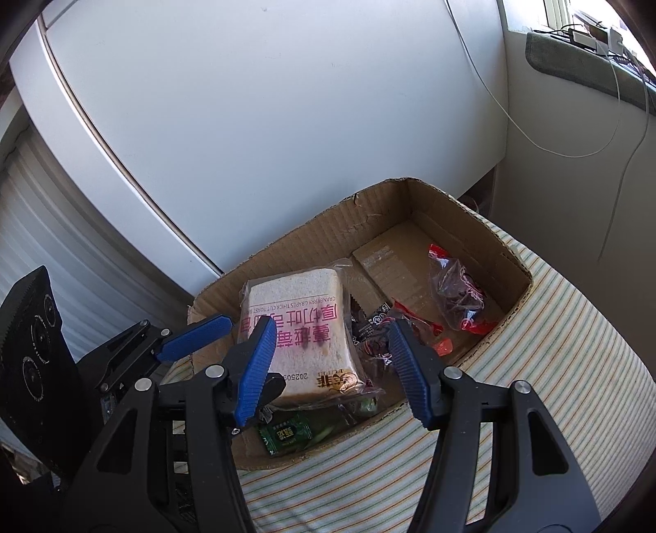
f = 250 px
Input: Give the depth of the glossy green sachet at (287, 437) relative to the camera.
a. 31.1 centimeters
b. 16.7 centimeters
c. 107.0 centimeters
d. 57.6 centimeters
Output: b
Input: Between the cardboard box at (287, 246) and the bread pack at (299, 324), which is nearer the lens?
a. the bread pack
b. the cardboard box
Output: a
Input: Distance between the glossy green sachet at (287, 437) and the bread pack at (299, 324) please
a. 19.3 centimeters
b. 10.1 centimeters
c. 5.3 centimeters
d. 2.7 centimeters
Output: b
Input: Nearer to camera: the spot at (365, 142), or the spot at (393, 427)?
a. the spot at (393, 427)
b. the spot at (365, 142)
Output: a
Input: What's the distance from my viewpoint to the striped cloth at (533, 369)?
a. 6.6 centimeters
b. 14.2 centimeters
Output: b
